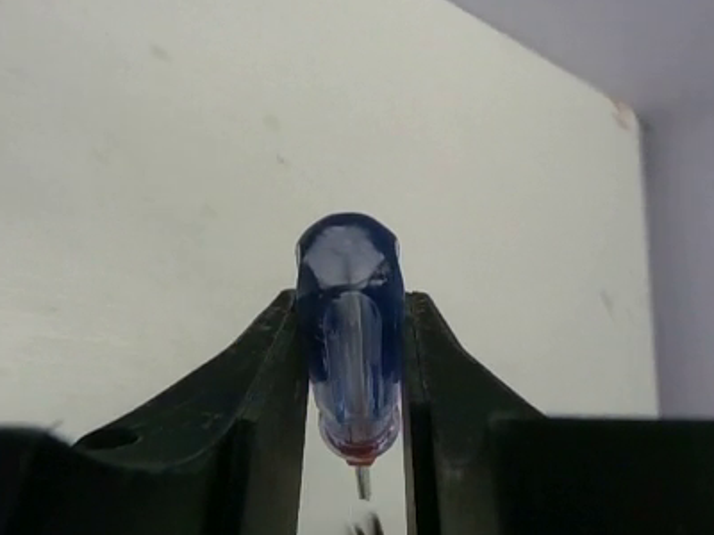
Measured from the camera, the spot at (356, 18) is 55.8 cm away.
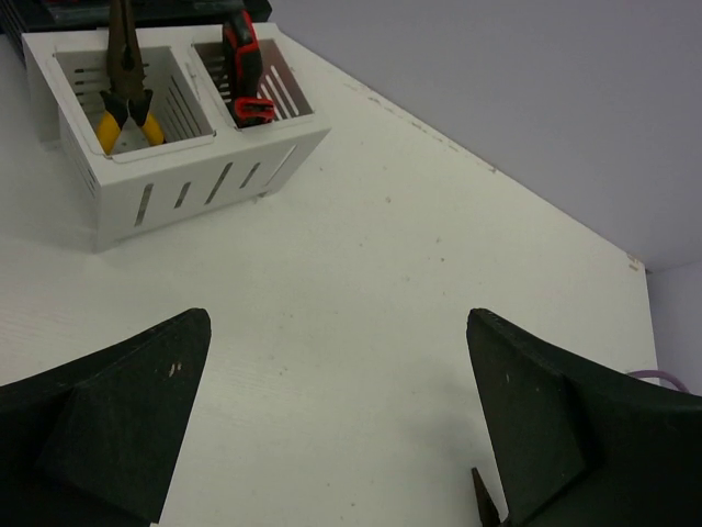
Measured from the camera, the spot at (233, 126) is 31.1 cm away.
